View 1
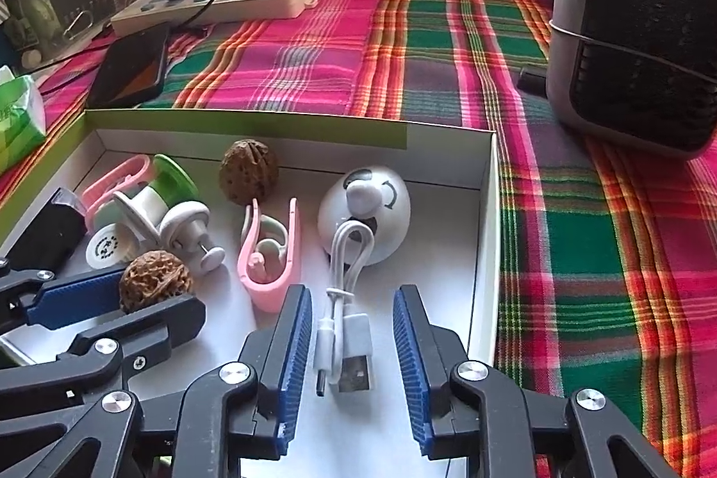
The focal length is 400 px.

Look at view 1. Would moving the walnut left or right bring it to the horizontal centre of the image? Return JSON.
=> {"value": "right"}
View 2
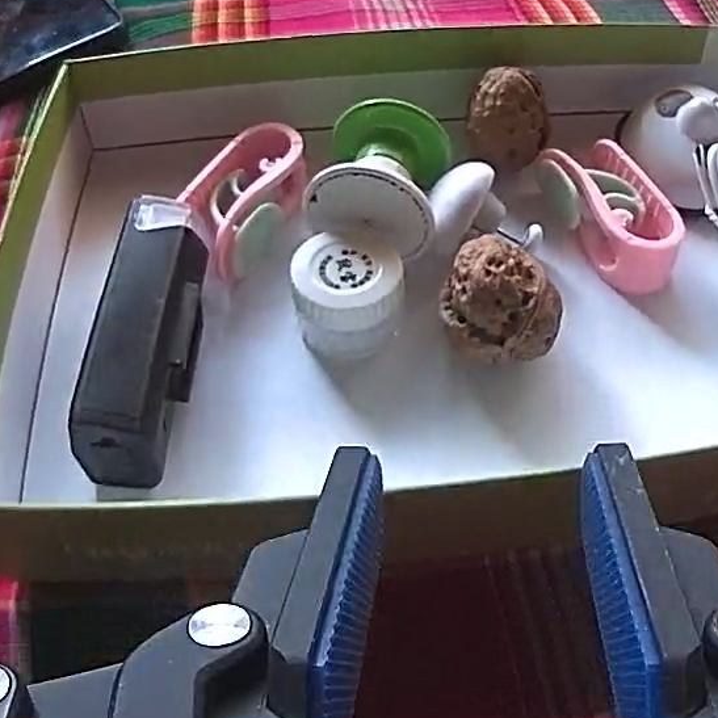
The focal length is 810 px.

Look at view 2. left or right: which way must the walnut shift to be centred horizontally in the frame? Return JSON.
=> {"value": "left"}
